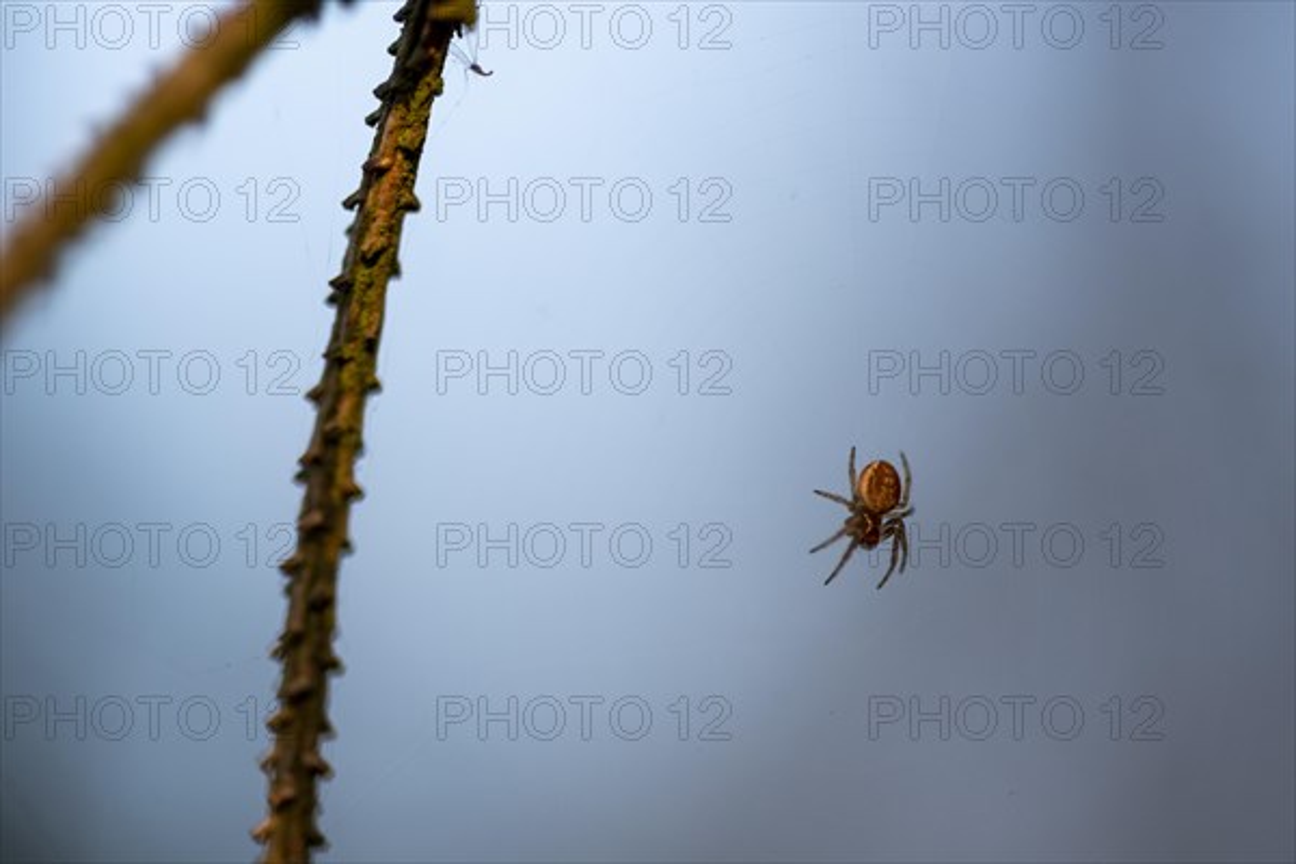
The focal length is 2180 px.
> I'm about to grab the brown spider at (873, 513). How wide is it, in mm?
That'd be about 8 mm.
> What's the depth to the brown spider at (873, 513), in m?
Looks like 0.187 m.
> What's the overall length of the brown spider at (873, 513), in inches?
About 0.5 in, I think.
